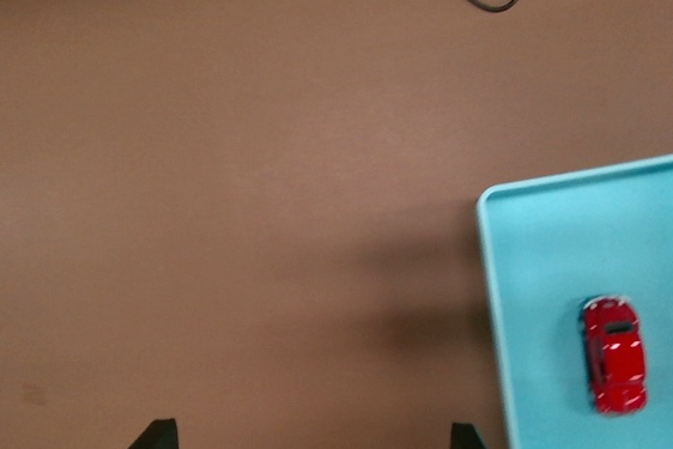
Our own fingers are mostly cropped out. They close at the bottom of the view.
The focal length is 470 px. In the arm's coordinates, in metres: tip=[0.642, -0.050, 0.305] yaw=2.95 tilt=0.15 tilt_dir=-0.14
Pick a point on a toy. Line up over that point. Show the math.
Toy: pixel (613, 343)
Where the gripper would land: (379, 289)
Error right in the picture ≈ 0.207 m
Error up in the picture ≈ -0.038 m
Picture right, in the arm's axes = (cos(yaw), sin(yaw)) = (cos(2.95), sin(2.95)) = (-0.982, 0.190)
Picture up, in the arm's axes = (-sin(yaw), cos(yaw)) = (-0.190, -0.982)
Move = error right × picture right + error up × picture up = 0.207 × (-0.982, 0.190) + (-0.038) × (-0.190, -0.982) = (-0.196, 0.077) m
Goal = tip + move = (0.642, -0.050) + (-0.196, 0.077) = (0.446, 0.027) m
Length of the move = √((-0.196)² + 0.077²) = 0.211 m
Lined up already (within 0.02 m)? 0.211 ≥ 0.02, so no
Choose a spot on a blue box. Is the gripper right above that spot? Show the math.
Blue box: pixel (637, 229)
Where the gripper would land: (379, 289)
Error right in the picture ≈ 0.235 m
Error up in the picture ≈ 0.059 m
Picture right, in the arm's axes = (cos(yaw), sin(yaw)) = (cos(2.95), sin(2.95)) = (-0.982, 0.190)
Picture up, in the arm's axes = (-sin(yaw), cos(yaw)) = (-0.190, -0.982)
Move = error right × picture right + error up × picture up = 0.235 × (-0.982, 0.190) + 0.059 × (-0.190, -0.982) = (-0.242, -0.013) m
Goal = tip + move = (0.642, -0.050) + (-0.242, -0.013) = (0.400, -0.063) m
Length of the move = √((-0.242)² + (-0.013)²) = 0.242 m
Lined up (within 0.02 m)? 0.242 ≥ 0.02, so no
